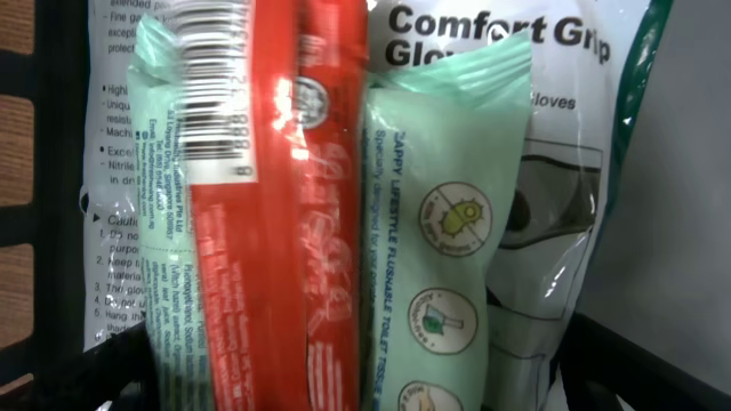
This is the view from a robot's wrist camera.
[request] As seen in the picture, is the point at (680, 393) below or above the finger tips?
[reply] Below.
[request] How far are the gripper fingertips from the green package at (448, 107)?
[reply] About 2.4 in.
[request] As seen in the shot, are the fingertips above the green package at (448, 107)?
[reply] No.
